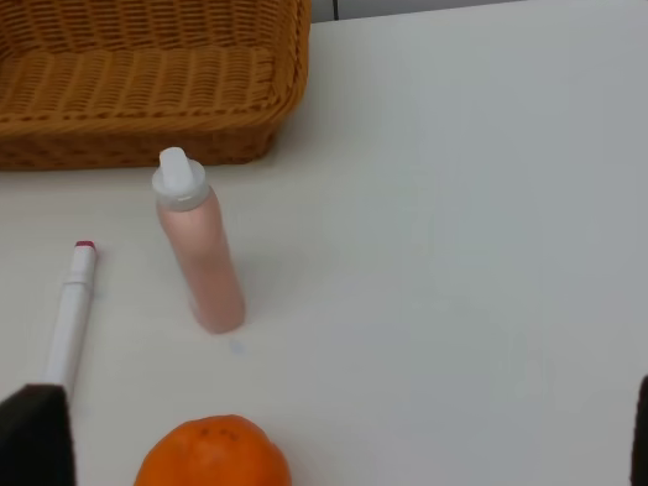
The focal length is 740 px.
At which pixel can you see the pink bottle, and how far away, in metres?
(198, 243), 0.374 metres

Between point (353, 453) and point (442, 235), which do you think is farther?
point (442, 235)

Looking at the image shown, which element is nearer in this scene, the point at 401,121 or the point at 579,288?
the point at 579,288

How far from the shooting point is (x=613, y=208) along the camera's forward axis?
496 millimetres

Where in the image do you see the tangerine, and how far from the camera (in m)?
[214,471], 0.340 m

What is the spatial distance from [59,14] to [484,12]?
14.50 inches

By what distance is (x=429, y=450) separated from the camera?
39.5 centimetres

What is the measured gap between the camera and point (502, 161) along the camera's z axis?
21.02 inches

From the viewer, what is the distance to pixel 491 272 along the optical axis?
46.8cm

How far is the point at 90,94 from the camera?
0.619 meters

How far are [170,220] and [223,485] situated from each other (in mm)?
126

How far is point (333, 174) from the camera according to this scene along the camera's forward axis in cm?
53.7

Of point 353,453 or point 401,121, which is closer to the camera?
point 353,453

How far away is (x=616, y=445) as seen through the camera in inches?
15.33

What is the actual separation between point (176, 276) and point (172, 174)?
14.1cm

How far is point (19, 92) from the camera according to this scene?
0.628m

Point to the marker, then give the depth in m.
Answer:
(69, 312), 0.457 m

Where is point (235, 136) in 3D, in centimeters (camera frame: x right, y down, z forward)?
(-6.1, -7.3, 51.3)

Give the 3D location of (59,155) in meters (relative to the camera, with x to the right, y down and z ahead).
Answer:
(-0.187, -0.062, 0.531)

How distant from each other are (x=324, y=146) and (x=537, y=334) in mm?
215
